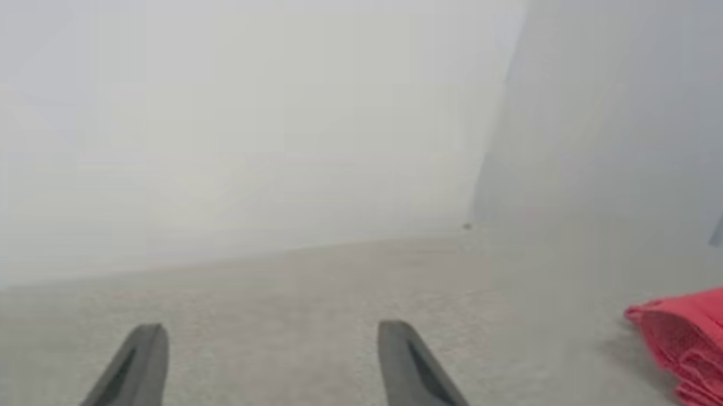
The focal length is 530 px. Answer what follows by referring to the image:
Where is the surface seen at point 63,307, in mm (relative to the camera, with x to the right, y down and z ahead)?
(-163, 56, 266)

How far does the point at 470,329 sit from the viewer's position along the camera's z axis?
0.295m

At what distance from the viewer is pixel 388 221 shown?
0.674m

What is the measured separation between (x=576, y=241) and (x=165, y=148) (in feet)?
1.157

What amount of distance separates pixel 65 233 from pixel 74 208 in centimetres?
2.4

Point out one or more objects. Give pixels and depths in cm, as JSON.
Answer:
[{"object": "plain pale wall", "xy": [25, 91], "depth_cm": 37.7}]

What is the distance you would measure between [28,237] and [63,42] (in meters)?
0.162

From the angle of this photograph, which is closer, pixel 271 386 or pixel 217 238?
pixel 271 386

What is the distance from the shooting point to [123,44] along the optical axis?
411mm

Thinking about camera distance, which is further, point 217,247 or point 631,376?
point 217,247

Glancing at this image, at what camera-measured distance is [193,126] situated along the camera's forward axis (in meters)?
0.470

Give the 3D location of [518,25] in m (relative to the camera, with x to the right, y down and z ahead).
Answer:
(0.183, -0.212, 0.683)

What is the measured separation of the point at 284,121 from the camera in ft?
1.730

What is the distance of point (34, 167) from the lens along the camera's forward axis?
397 millimetres

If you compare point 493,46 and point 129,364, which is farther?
point 493,46

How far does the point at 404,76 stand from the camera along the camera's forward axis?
1.978 feet

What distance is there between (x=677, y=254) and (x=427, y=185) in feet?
0.977

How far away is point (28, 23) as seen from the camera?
0.363m
